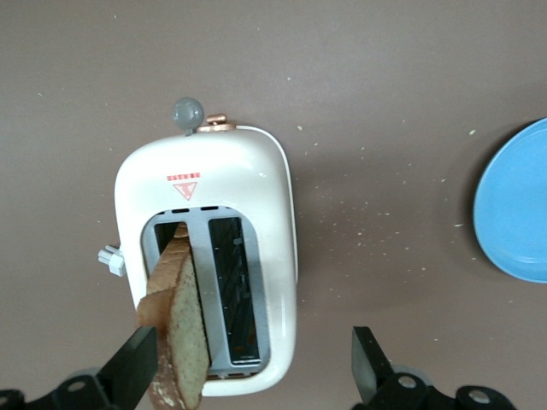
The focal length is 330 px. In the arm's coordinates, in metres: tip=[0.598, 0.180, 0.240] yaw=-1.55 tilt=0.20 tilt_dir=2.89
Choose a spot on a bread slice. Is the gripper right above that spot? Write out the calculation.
Bread slice: pixel (179, 330)
Going straight down, the gripper lands at: (268, 259)
Offset right in the image ≈ -0.055 m
Offset up in the image ≈ -0.027 m
Image right, in the arm's axes = (cos(yaw), sin(yaw)) = (cos(-1.55), sin(-1.55)) = (0.021, -1.000)
Image up, in the arm's axes = (-sin(yaw), cos(yaw)) = (1.000, 0.021)
Move = offset right × image right + offset up × image up = -0.055 × (0.021, -1.000) + (-0.027) × (1.000, 0.021) = (-0.028, 0.054) m
New position = tip + move = (0.598, 0.180) + (-0.028, 0.054) = (0.570, 0.234) m
Distance to move = √((-0.028)² + 0.054²) = 0.061 m
Lined up (within 0.02 m)? 0.061 ≥ 0.02, so no
